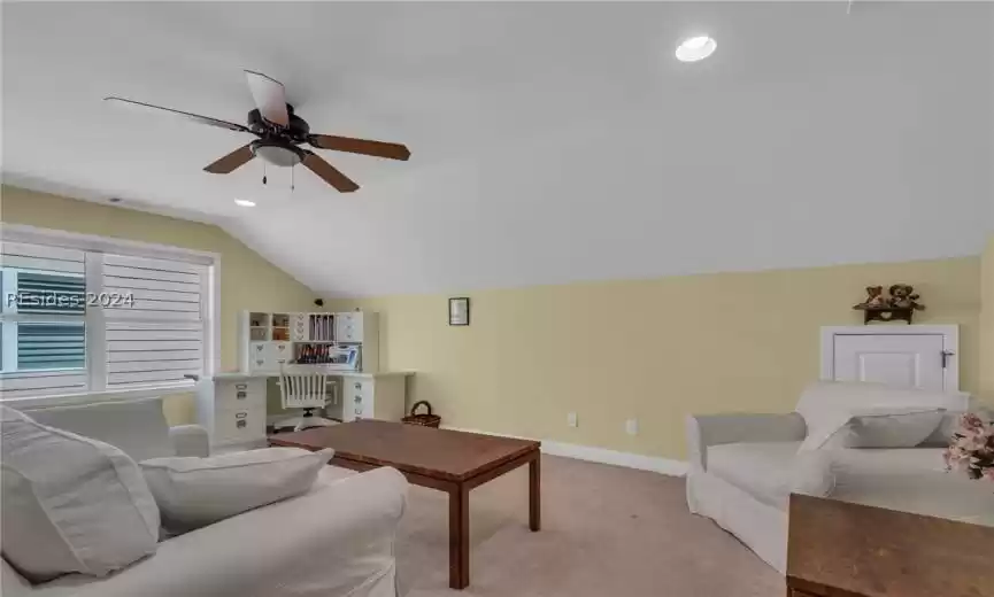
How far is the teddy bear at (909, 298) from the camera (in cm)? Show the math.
Edges: (889, 301), (925, 306)
True size ≈ 23.0 cm
Size in pixels = √((925 − 889)² + (306 − 301)²) = 36 px
Focal length ≈ 480 px
Distance = focal length × true size ÷ size in pixels = 480 × 23.0 ÷ 36 = 306.7 cm
